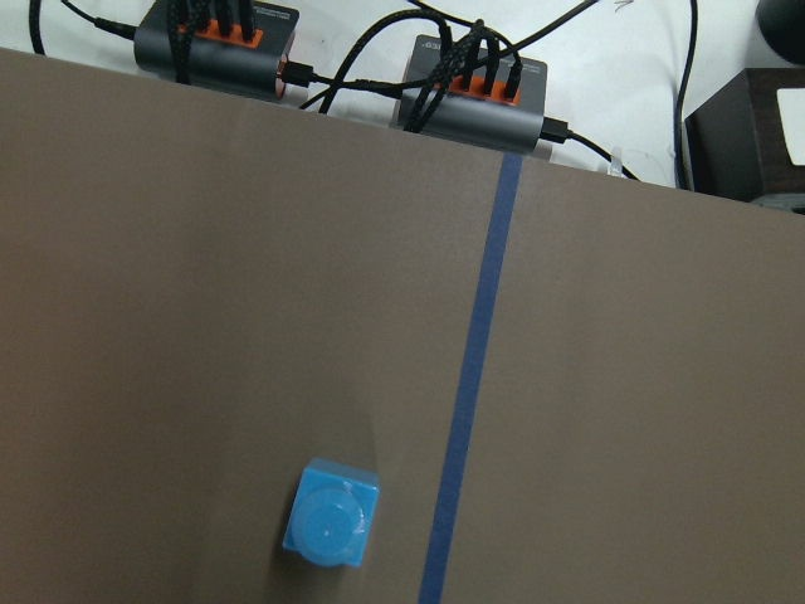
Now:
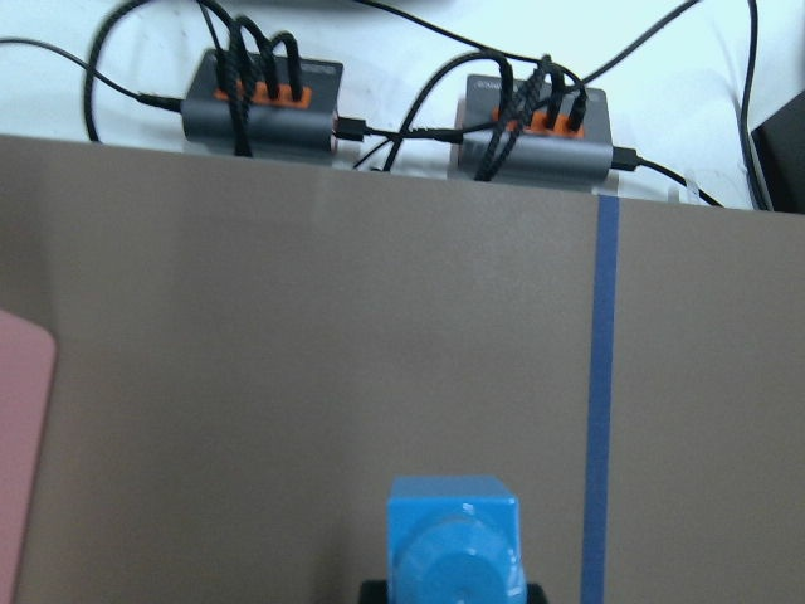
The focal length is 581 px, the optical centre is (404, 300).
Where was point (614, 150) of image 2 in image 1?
[544, 120]
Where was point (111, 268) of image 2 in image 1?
[36, 171]
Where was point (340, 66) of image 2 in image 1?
[295, 12]
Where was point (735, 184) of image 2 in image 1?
[662, 166]
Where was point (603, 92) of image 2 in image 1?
[545, 65]
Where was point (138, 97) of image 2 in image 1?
[95, 21]
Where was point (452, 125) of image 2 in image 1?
[398, 81]
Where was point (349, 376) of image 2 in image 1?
[247, 294]
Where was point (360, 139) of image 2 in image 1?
[306, 84]
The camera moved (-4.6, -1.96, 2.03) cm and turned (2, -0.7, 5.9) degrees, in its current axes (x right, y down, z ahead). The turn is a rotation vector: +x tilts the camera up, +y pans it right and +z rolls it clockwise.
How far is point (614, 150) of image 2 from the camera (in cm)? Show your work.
Same point in image 1: (544, 120)
Lens distortion: small
Corrected for the turn = (544, 120) rotated by (-2, 0.7, -5.9) degrees = (532, 128)
Parallax in x = 532 − 614 = -82 px
Pixels from centre = 532 − 404 = 128 px
Depth = (focal length × move right − pixels from centre × move ahead) / parallax = (581 × (-4.6) − 128 × 2.03) / (-82) = (-2672.6 − 259.84) / (-82) = -2932.44 / (-82) = 35.8 cm
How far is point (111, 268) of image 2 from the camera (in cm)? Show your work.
Same point in image 1: (36, 171)
Lens distortion: small
Corrected for the turn = (36, 171) rotated by (-2, 0.7, -5.9) degrees = (38, 230)
Parallax in x = 38 − 111 = -73 px
Pixels from centre = 38 − 404 = -366 px
Depth = (focal length × move right − pixels from centre × move ahead) / parallax = (581 × (-4.6) − (-366) × 2.03) / (-73) = (-2672.6 − (-742.98)) / (-73) = -1929.62 / (-73) = 26.4 cm
